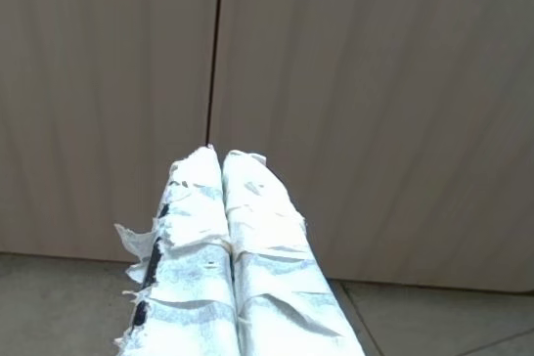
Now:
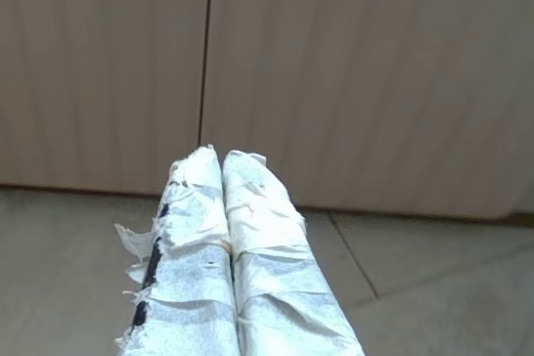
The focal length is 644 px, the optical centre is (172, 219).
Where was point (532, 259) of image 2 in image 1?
out of view
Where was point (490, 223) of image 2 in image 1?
[516, 291]
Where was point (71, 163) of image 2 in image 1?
[62, 233]
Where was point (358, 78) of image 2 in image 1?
[379, 157]
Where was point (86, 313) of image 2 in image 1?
out of view
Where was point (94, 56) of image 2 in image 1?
[85, 131]
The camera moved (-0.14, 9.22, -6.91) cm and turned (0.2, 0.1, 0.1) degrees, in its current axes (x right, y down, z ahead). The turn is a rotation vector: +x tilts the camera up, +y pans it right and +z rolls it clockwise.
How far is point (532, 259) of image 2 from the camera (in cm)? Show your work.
Same point in image 1: out of view, so can't triangulate
Depth by eye ≈ 88.8 cm
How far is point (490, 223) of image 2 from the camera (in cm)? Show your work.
Same point in image 1: (516, 291)
Lens distortion: small
With the camera's turn undone = (516, 291) rotated by (-0.2, -0.1, -0.1) degrees = (515, 293)
Shift in y = 293 - 223 = 70 px
Pixels from centre = 293 - 219 = 74 px
Depth = (focal length · move down - pixels from centre · move ahead) / shift = (644 · 9.22 - 74 · (-6.91)) / 70 = (5937.68 - (-511.34)) / 70 = 6449.02 / 70 = 92.1 cm
